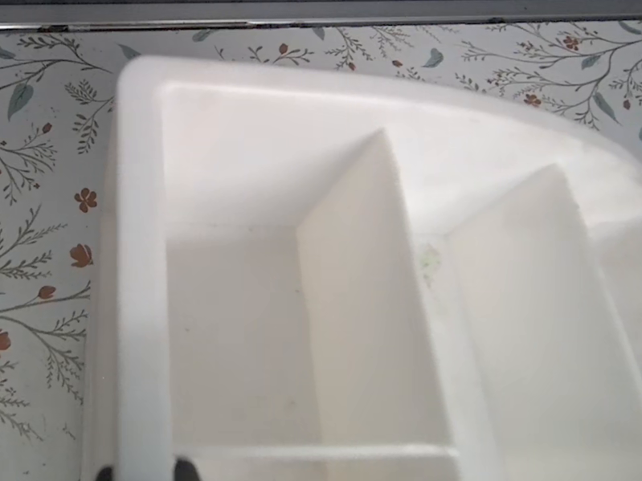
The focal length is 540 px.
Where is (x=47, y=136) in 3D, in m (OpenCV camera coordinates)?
(-0.197, -0.070, 0.355)

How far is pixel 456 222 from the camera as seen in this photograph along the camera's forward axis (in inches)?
8.44

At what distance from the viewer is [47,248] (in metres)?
0.331

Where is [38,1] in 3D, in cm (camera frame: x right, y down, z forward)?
(-23.8, -19.4, 40.5)

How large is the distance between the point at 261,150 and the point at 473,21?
1.547 feet

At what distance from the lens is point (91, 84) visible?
383 millimetres

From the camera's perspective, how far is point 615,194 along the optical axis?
0.198 metres

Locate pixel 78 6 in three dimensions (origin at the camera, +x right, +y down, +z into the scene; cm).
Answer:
(-19.8, -18.3, 40.2)

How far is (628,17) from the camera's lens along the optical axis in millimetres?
651

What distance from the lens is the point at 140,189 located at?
0.102 m

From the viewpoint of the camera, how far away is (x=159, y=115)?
4.48 inches

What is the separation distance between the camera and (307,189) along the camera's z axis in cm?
18.0

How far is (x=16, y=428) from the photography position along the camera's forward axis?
11.47 inches
